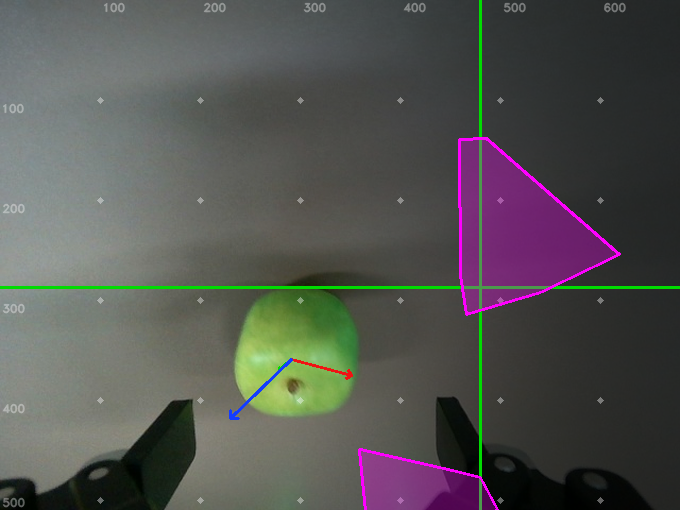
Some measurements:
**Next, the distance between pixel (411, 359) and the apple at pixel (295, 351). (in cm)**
11.7 cm

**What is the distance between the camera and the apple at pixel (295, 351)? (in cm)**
23.3 cm

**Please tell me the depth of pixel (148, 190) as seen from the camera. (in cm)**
25.0 cm

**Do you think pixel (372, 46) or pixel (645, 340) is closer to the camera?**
pixel (372, 46)

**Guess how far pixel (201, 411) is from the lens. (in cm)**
35.0 cm

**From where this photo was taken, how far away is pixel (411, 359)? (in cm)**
31.5 cm

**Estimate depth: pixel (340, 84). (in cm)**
21.7 cm

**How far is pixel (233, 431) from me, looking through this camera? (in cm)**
36.2 cm

